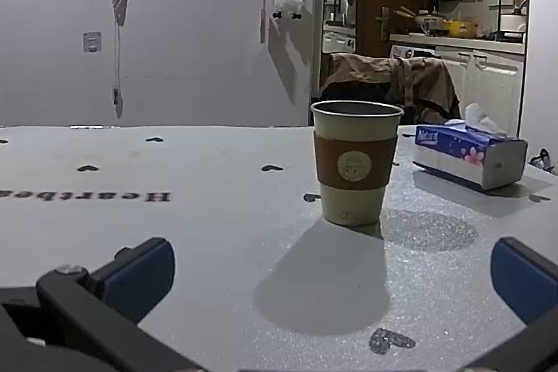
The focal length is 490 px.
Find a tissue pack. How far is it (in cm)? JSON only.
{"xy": [455, 152], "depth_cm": 57.7}
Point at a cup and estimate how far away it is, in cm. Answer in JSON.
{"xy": [353, 131], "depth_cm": 42.5}
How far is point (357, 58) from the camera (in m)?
1.509
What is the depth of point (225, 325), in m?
0.277
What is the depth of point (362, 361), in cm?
25.1
